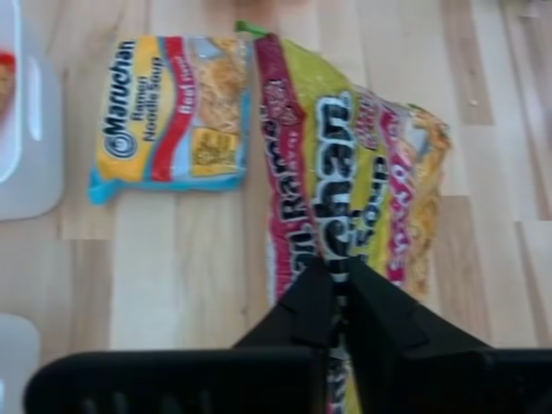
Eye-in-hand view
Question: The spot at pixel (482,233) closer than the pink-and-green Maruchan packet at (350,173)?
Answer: no

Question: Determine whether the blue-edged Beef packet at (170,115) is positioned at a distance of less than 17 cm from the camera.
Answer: no

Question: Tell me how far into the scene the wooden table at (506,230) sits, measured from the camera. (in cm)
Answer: 33

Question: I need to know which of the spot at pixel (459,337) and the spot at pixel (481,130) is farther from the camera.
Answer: spot at pixel (481,130)

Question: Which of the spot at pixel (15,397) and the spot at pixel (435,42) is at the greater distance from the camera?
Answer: spot at pixel (435,42)

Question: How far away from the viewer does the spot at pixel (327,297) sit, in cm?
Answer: 8

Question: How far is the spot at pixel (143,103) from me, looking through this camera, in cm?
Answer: 29

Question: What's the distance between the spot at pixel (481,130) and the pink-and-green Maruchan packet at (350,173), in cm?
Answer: 32

